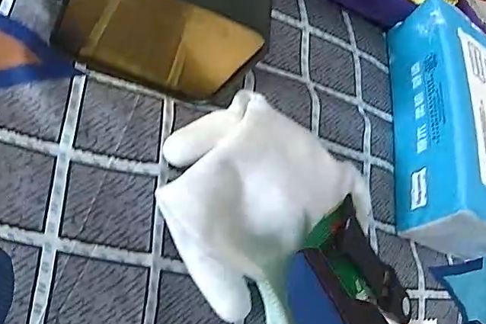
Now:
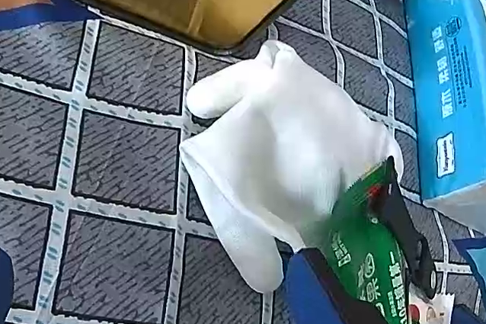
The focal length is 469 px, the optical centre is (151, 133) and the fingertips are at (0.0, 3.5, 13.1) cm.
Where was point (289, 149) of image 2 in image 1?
[255, 194]
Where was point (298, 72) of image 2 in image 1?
[267, 120]
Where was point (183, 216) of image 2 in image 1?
[158, 254]
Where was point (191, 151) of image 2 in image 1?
[166, 197]
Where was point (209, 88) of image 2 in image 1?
[183, 138]
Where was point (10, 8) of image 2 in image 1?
[4, 67]
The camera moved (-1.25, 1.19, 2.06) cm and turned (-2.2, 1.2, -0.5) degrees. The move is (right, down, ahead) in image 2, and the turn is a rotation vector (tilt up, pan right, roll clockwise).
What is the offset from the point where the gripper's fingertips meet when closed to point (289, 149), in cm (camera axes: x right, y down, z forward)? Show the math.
Match in image 1: (255, 194)
Lens distortion: small
Without the rotation = (255, 194) rotated by (2.2, -1.2, 0.5) degrees = (244, 176)
Parallax in x = 244 - 289 = -45 px
Pixels from centre = 244 - 151 = 93 px
Depth = (focal length · move right - pixels from centre · move ahead) / parallax = (469 · (-1.25) - 93 · 2.06) / (-45) = (-586.25 - 191.58) / (-45) = -777.83 / (-45) = 17.3 cm
Right of the camera ≈ 5.3 cm
Down from the camera ≈ 0.6 cm
From the fingertips = (right, down, depth) - fingertips = (5.3, 0.6, 17.3) - (0.0, 3.5, 13.1) = (5.3, -2.9, 4.2) cm
Between the fingers? no
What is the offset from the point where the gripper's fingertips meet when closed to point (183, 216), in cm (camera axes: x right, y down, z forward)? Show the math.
Match in image 1: (158, 254)
Lens distortion: small
Without the rotation = (158, 254) rotated by (2.2, -1.2, 0.5) degrees = (147, 235)
Parallax in x = 147 - 183 = -36 px
Pixels from centre = 147 - 151 = -4 px
Depth = (focal length · move right - pixels from centre · move ahead) / parallax = (469 · (-1.25) - (-4) · 2.06) / (-36) = (-586.25 - (-8.24)) / (-36) = -578.01 / (-36) = 16.1 cm
Right of the camera = (x - centre x) · depth / focal length = (183 - 151) · 16.1 / 469 = 1.1 cm
Down from the camera = (y - centre y) · depth / focal length = (216 - 133) · 16.1 / 469 = 2.8 cm
From the fingertips = (right, down, depth) - fingertips = (1.1, 2.8, 16.1) - (0.0, 3.5, 13.1) = (1.1, -0.7, 3.0) cm
Between the fingers? no
